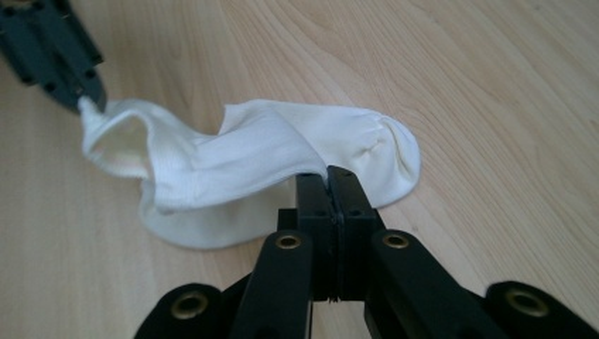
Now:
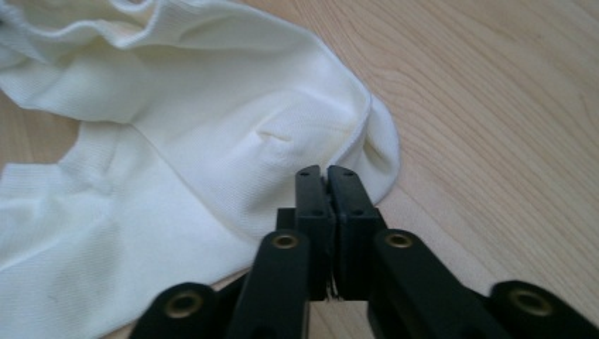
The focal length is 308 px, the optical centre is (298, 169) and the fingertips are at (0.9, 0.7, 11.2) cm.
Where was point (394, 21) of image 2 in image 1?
[419, 75]
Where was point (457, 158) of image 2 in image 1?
[448, 175]
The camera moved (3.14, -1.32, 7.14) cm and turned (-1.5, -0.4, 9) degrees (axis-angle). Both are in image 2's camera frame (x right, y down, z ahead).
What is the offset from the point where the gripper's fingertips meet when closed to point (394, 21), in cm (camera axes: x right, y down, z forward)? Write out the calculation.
Match in image 1: (419, 75)
Lens distortion: small
With the camera's turn undone = (419, 75) rotated by (1.5, 0.4, -9) degrees = (406, 48)
Disparity in y = 48 − 21 = 27 px
Pixels from centre = 48 − 169 = -121 px
Depth = (focal length × move down − pixels from centre × move ahead) ÷ disparity = (308 × (-1.32) − (-121) × 7.14) ÷ 27 = (-406.56 − (-863.94)) ÷ 27 = 457.38 ÷ 27 = 16.9 cm
Right of the camera = (x − centre x) × depth ÷ focal length = (394 − 298) × 16.9 ÷ 308 = 5.3 cm
Down from the camera = (y − centre y) × depth ÷ focal length = (21 − 169) × 16.9 ÷ 308 = -8.1 cm
From the fingertips = (right, down, depth) − fingertips = (5.3, -8.1, 16.9) − (0.9, 0.7, 11.2) = (4.4, -8.8, 5.7) cm
Between the fingers? no
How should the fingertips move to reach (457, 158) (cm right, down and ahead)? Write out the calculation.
Match in image 1: (448, 175)
Lens distortion: small
With the camera's turn undone = (448, 175) rotated by (1.5, 0.4, -9) degrees = (449, 143)
Disparity in y = 143 − 158 = -15 px
Pixels from centre = 143 − 169 = -26 px
Depth = (focal length × move down − pixels from centre × move ahead) ÷ disparity = (308 × (-1.32) − (-26) × 7.14) ÷ (-15) = (-406.56 − (-185.64)) ÷ (-15) = -220.92 ÷ (-15) = 14.7 cm
Right of the camera = (x − centre x) × depth ÷ focal length = (457 − 298) × 14.7 ÷ 308 = 7.6 cm
Down from the camera = (y − centre y) × depth ÷ focal length = (158 − 169) × 14.7 ÷ 308 = -0.5 cm
From the fingertips = (right, down, depth) − fingertips = (7.6, -0.5, 14.7) − (0.9, 0.7, 11.2) = (6.7, -1.2, 3.5) cm
Between the fingers? no
